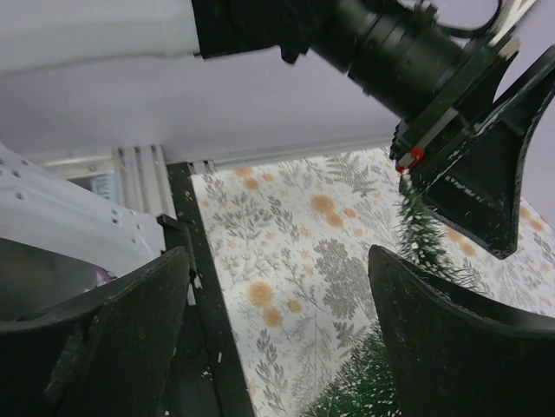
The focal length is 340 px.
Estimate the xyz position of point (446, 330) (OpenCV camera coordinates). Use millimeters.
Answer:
(39, 28, 79)

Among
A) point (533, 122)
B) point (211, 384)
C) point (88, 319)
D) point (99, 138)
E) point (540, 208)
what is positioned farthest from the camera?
point (540, 208)

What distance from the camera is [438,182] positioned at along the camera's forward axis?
19.9 cm

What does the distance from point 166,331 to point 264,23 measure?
0.16m

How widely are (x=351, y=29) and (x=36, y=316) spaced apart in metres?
0.21

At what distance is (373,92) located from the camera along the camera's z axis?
0.23m

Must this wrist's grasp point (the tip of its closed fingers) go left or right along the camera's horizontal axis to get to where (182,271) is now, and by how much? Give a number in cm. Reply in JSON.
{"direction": "left", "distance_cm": 3.8}

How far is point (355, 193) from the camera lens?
68.4 centimetres

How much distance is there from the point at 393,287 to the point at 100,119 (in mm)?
614

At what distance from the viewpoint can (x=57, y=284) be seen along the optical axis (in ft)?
1.58

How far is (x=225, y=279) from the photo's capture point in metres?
0.53

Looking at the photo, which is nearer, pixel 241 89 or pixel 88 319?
pixel 88 319

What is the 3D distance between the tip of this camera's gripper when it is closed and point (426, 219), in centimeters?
7.6

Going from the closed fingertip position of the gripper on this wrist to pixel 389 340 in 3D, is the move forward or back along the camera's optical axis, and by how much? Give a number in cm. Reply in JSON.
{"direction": "back", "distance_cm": 2.8}

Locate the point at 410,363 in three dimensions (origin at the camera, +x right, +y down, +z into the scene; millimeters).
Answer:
(39, 46, 102)

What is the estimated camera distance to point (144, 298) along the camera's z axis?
0.10 m

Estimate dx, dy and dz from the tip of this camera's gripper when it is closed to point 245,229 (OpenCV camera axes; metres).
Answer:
(-0.059, 0.011, 0.442)

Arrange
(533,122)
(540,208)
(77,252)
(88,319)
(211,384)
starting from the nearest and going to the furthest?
(88,319) → (533,122) → (77,252) → (211,384) → (540,208)

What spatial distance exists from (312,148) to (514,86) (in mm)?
597

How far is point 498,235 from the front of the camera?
208 mm

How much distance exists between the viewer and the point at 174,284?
0.420 ft

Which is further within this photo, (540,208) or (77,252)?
(540,208)

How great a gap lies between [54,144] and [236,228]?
35.5 centimetres

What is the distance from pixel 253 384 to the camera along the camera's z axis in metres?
0.45

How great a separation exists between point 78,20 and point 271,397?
1.472 ft

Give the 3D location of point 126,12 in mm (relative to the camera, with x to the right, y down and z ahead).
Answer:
(-78, -100, 169)
